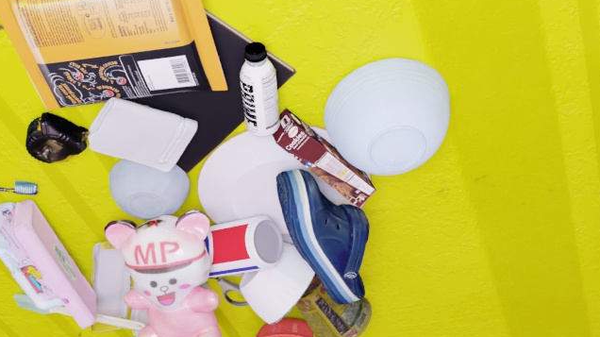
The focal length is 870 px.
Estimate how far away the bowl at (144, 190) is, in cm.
112.1
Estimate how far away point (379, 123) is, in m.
0.98
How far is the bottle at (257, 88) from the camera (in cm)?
98.1
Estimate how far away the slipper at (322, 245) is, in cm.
111.0
